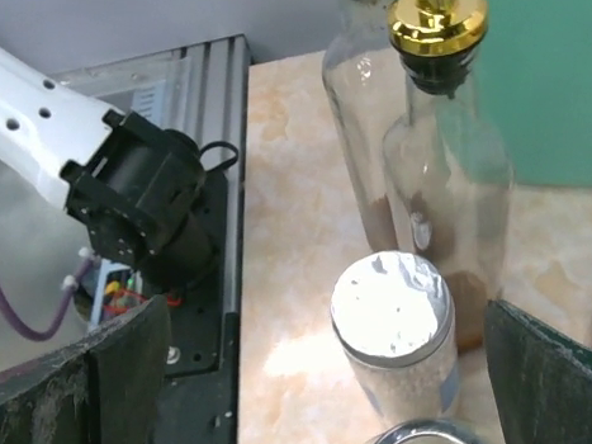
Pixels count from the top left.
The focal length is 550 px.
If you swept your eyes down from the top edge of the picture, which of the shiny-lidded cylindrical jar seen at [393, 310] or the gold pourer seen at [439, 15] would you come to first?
The gold pourer.

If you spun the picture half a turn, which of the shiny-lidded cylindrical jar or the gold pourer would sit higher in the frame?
The shiny-lidded cylindrical jar.

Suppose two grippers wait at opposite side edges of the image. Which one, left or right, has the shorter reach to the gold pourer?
Right.

